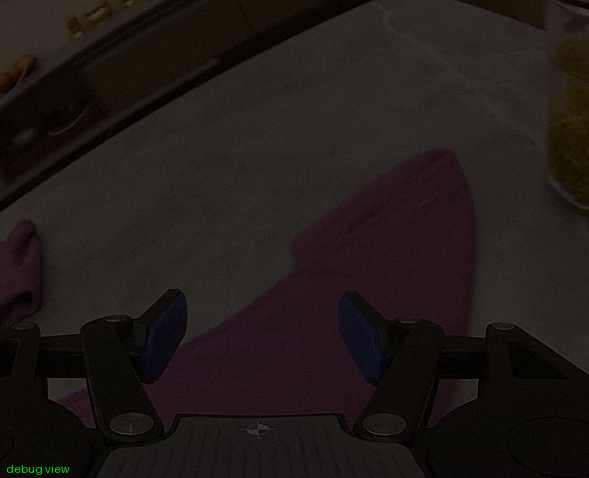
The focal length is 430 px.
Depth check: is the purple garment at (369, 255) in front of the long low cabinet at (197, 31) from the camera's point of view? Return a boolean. true
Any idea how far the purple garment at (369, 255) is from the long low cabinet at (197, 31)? 133.1cm
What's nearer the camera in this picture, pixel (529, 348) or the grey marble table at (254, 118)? pixel (529, 348)
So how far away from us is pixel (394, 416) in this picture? 6.5cm
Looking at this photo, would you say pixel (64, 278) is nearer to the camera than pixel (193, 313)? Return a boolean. false
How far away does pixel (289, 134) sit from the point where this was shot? 37.5cm
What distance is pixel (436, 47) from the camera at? 39.7cm
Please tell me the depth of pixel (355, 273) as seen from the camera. 25.0cm
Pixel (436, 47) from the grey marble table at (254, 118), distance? 20.4cm
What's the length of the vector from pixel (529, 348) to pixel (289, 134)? 32.0cm
